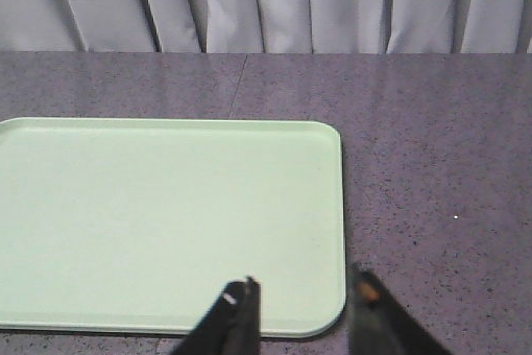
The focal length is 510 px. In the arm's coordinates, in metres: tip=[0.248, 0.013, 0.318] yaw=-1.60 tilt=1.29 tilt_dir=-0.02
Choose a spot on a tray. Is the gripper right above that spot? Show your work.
Tray: pixel (103, 223)
Where the gripper would land: below the picture
Offset right in the picture ≈ -0.178 m
Offset up in the picture ≈ 0.258 m
Picture right, in the arm's axes = (cos(yaw), sin(yaw)) = (cos(-1.60), sin(-1.60)) = (-0.029, -1.000)
Picture up, in the arm's axes = (-sin(yaw), cos(yaw)) = (1.000, -0.029)
Move = offset right * picture right + offset up * picture up = -0.178 * (-0.029, -1.000) + 0.258 * (1.000, -0.029) = (0.263, 0.171) m
Target = tip + move = (0.248, 0.013) + (0.263, 0.171) = (0.511, 0.184) m
Length of the move = sqrt(0.263^2 + 0.171^2) = 0.314 m
Lined up (within 0.02 m)? 0.314 >= 0.02, so no
